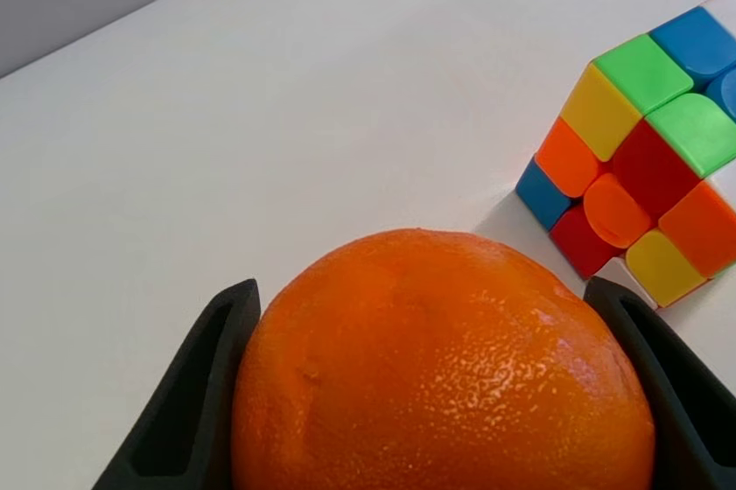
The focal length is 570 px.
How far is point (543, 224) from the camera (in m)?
0.177
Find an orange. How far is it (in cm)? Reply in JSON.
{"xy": [442, 447], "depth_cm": 6.9}
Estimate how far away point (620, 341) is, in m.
0.100
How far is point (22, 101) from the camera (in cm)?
17.5
